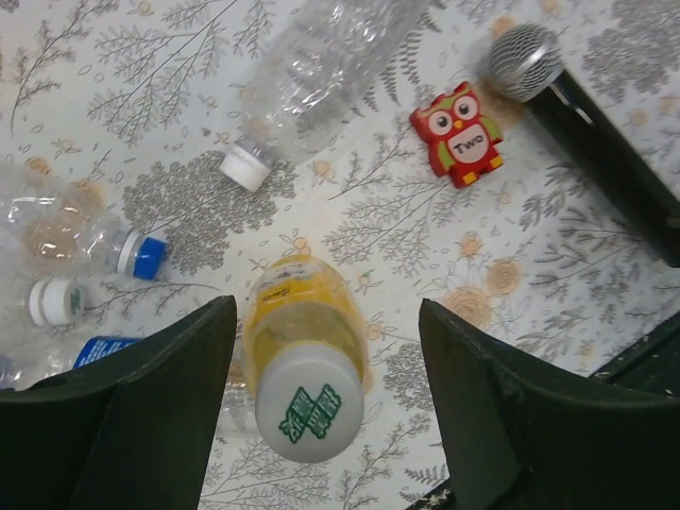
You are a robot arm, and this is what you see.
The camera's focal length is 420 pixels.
> Should I tell a person facing the camera to turn to their right from the bottle at pixel [322, 64] to find the black microphone?
no
> Cutting a strip off one side of this photo to lose the bottle at pixel [322, 64] but keep the black microphone, which side should I cut, left or right?
left
